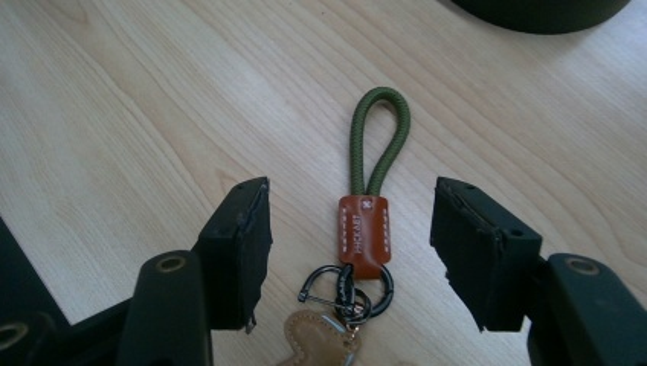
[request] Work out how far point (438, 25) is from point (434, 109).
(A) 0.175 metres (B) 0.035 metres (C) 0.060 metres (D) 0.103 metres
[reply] C
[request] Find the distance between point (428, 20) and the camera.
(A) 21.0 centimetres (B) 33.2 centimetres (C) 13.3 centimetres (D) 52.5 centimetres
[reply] A
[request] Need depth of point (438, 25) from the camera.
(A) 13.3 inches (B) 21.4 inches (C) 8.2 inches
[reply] C
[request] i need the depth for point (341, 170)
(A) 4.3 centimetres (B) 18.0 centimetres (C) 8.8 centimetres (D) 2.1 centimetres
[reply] B
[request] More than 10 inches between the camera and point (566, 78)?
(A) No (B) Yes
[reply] A
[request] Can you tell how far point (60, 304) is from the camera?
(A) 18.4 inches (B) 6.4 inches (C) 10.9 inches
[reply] B
